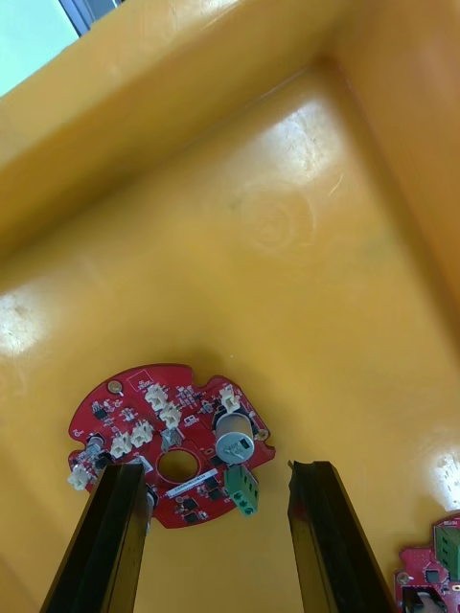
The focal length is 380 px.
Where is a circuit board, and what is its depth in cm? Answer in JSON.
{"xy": [125, 416], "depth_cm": 17.0}
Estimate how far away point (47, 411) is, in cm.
18.2
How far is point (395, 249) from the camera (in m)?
0.159
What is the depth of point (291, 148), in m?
0.155
